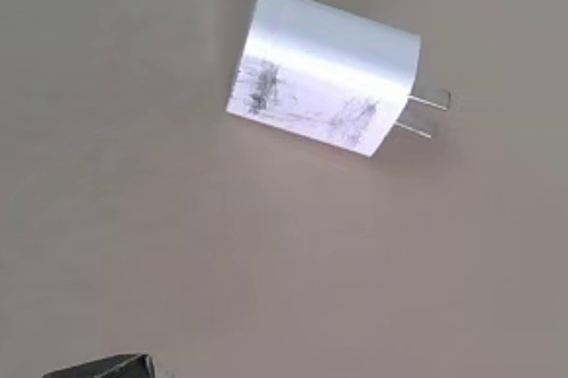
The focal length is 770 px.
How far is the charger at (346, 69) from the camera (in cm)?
23.2
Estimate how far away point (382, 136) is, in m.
0.23
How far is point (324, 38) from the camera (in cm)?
21.1
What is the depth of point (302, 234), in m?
0.23
